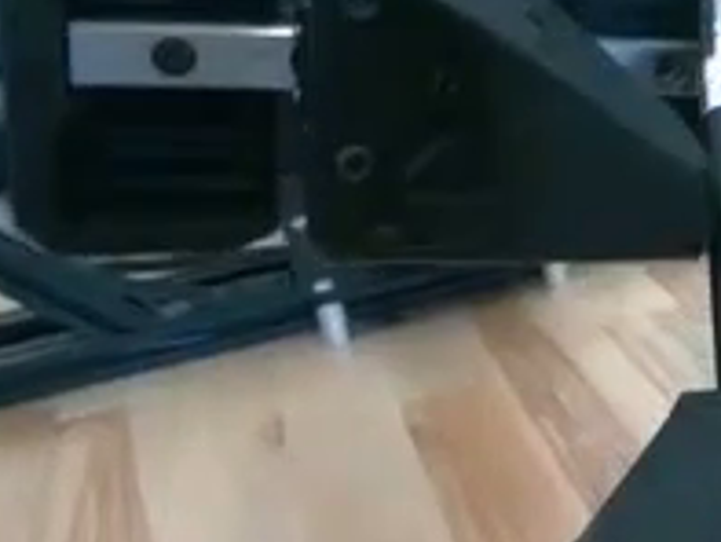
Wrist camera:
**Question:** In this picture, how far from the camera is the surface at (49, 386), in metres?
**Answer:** ~0.566 m

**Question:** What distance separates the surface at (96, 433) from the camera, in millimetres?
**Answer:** ~517 mm

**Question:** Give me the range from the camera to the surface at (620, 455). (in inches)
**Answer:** ~15.9 in

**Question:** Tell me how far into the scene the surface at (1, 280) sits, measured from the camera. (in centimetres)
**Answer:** ~55.5 cm

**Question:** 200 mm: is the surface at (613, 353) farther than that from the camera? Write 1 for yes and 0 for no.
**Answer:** 1

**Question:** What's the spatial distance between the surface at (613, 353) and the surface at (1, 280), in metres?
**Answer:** ~0.263 m

